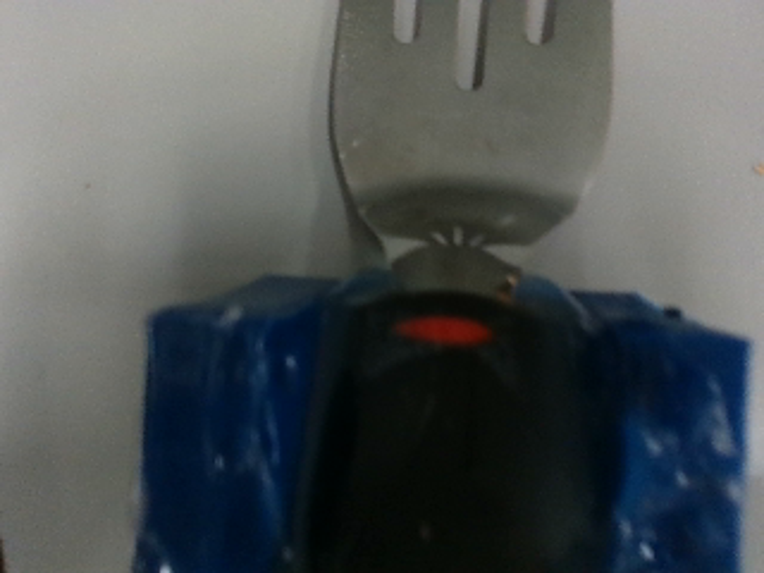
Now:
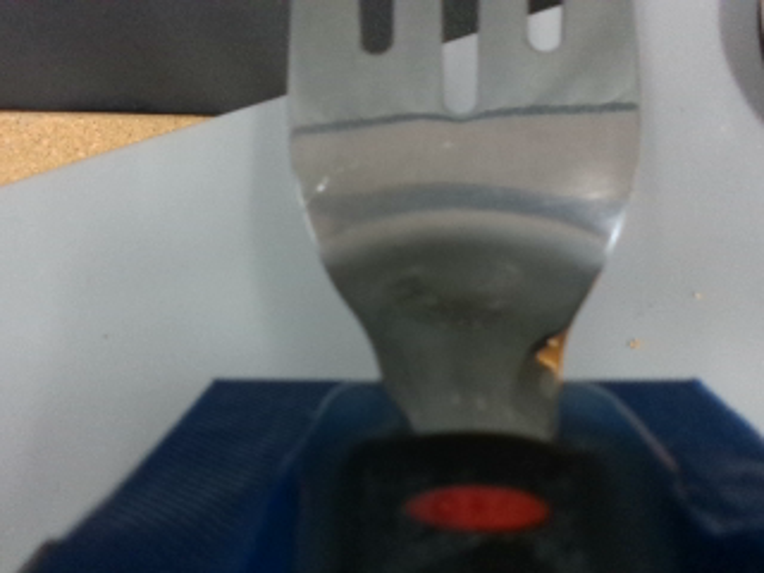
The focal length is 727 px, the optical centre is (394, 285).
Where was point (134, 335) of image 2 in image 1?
[135, 193]
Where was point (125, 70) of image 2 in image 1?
out of view
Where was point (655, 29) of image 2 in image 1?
out of view
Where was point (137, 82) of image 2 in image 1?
out of view
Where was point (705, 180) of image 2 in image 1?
out of view
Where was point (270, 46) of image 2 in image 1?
out of view
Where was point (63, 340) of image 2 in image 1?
[47, 201]
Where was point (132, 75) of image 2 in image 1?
out of view
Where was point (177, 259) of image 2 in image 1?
[181, 97]
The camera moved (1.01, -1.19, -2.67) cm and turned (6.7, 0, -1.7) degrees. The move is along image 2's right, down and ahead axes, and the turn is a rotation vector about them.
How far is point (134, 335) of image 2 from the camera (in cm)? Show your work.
Same point in image 1: (135, 193)
Lens distortion: small
Without the rotation = (135, 193) rotated by (-6.7, 0, 1.7) degrees = (139, 271)
Shift in y = 271 − 335 = -64 px
Pixels from centre = 271 − 285 = -14 px
Depth = (focal length × move down − pixels from centre × move ahead) ÷ shift = (727 × (-1.19) − (-14) × (-2.67)) ÷ (-64) = (-865.13 − 37.38) ÷ (-64) = -902.51 ÷ (-64) = 14.1 cm
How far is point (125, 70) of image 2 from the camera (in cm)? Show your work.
Same point in image 1: out of view, so can't triangulate
Estimated depth ≈ 43.2 cm
